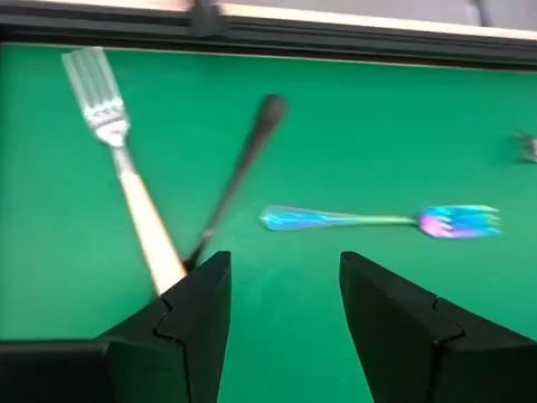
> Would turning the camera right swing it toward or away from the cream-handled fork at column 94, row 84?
away from
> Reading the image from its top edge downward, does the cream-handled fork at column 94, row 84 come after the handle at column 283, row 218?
no
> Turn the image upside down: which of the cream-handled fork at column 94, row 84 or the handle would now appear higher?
the handle
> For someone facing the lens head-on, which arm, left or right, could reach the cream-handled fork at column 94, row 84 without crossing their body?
right
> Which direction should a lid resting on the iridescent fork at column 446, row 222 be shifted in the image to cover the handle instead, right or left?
left
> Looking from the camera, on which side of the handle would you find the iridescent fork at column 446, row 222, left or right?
right
